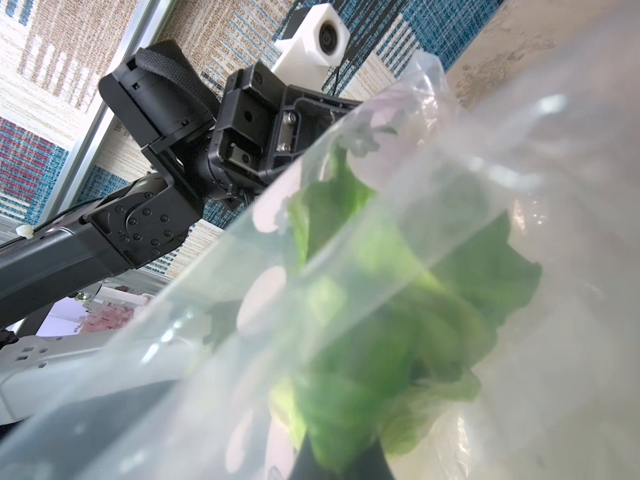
1. depth of the spot at pixel (x=241, y=192)
(in cm) Just the number.
24
2. the camera and the spot at pixel (x=221, y=158) less than 9.2 cm apart? Return a boolean.
False
3. Camera distance of the spot at pixel (x=252, y=125)? (in cm) Just the number.
19
4. The spot at pixel (x=95, y=147) — depth? (in cm) Just the number.
48
